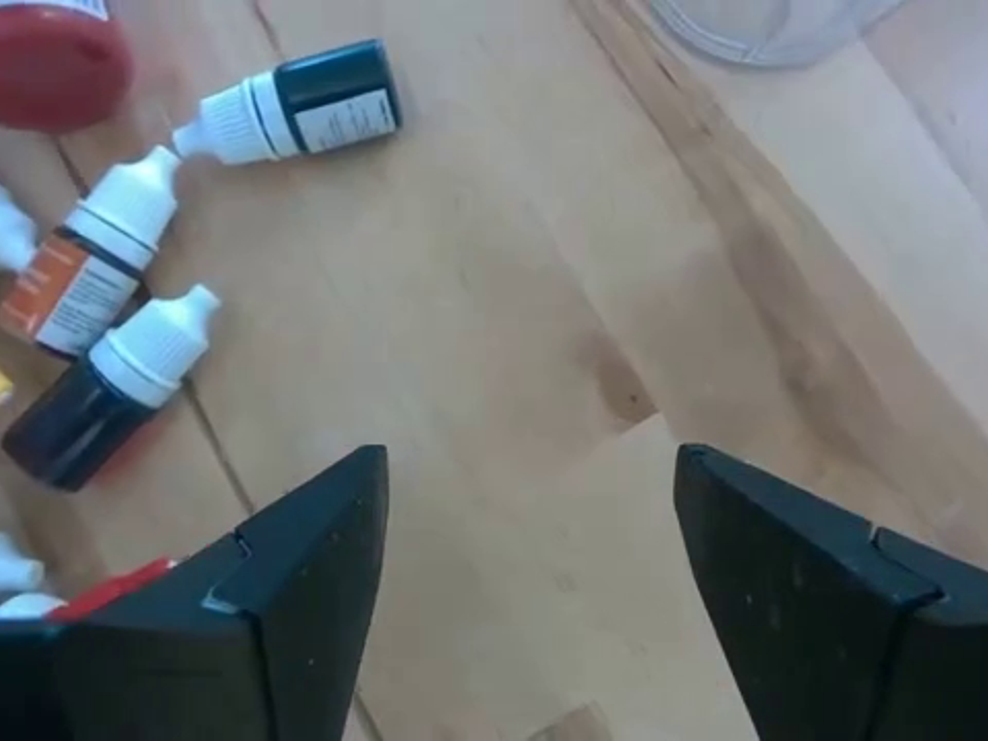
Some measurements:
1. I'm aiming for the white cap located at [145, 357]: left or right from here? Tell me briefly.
Pretty sure it's left.
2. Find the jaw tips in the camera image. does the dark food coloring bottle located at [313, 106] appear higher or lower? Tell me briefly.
The dark food coloring bottle located at [313, 106] is higher in the camera image.
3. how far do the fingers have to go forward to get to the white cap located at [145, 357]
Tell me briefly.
It's 3.0 centimetres.
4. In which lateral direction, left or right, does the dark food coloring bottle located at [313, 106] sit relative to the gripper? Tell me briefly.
Should be left.
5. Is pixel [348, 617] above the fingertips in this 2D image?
No.
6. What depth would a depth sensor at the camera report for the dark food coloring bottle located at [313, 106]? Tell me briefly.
I'd estimate 13.7 centimetres.
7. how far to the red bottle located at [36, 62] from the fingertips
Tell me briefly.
The red bottle located at [36, 62] is 13.0 centimetres away.
